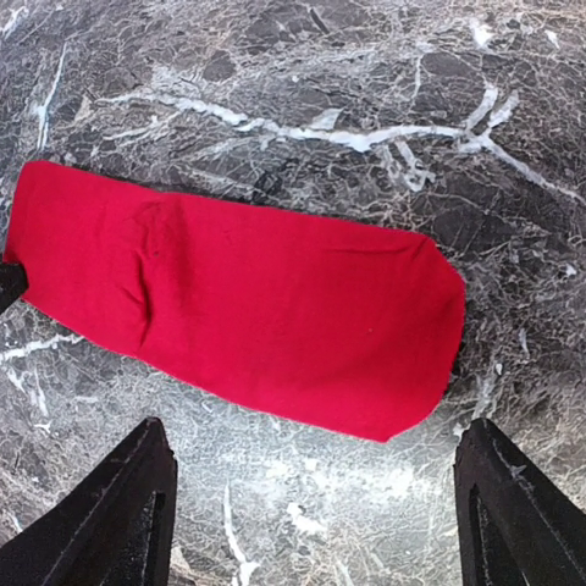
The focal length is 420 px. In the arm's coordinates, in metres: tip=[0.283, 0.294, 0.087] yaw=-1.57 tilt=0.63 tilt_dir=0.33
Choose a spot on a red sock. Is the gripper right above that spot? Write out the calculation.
Red sock: at (322, 322)
Going straight down, the gripper lands at: (363, 375)
Gap right in the image ≈ -0.015 m
Gap up in the image ≈ 0.019 m
Image right, in the arm's axes = (cos(yaw), sin(yaw)) = (cos(-1.57), sin(-1.57)) = (0.001, -1.000)
Image up, in the arm's axes = (-sin(yaw), cos(yaw)) = (1.000, 0.001)
Move = gap right * image right + gap up * image up = -0.015 * (0.001, -1.000) + 0.019 * (1.000, 0.001) = (0.019, 0.015) m
Goal = tip + move = (0.283, 0.294) + (0.019, 0.015) = (0.302, 0.309) m
Length of the move = sqrt(0.019^2 + 0.015^2) = 0.024 m
Lined up (within 0.02 m)? 0.024 >= 0.02, so no
